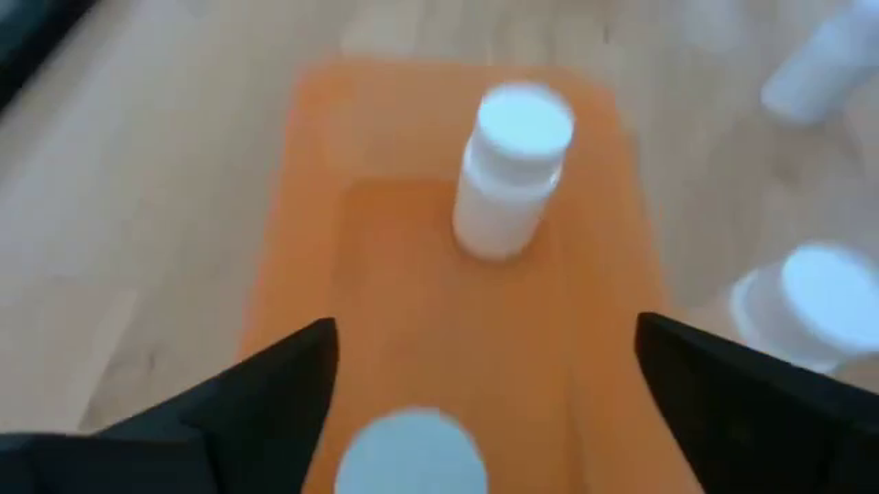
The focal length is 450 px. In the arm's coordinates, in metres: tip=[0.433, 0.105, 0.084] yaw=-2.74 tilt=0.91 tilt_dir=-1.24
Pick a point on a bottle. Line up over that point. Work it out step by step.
Bottle: at (523, 132)
Spot straight below the gripper: (452, 408)
Gap right in the image ≈ 0.020 m
Gap up in the image ≈ 0.080 m
Image right, in the arm's axes = (cos(yaw), sin(yaw)) = (cos(-2.74), sin(-2.74)) = (-0.920, -0.391)
Image up, in the arm's axes = (-sin(yaw), cos(yaw)) = (0.391, -0.920)
Move = gap right · image right + gap up · image up = 0.020 · (-0.920, -0.391) + 0.080 · (0.391, -0.920) = (0.013, -0.081) m
Target = tip + move = (0.433, 0.105) + (0.013, -0.081) = (0.446, 0.024) m
Distance to move = √(0.013² + (-0.081)²) = 0.082 m
Lined up already (within 0.02 m)? 0.082 ≥ 0.02, so no
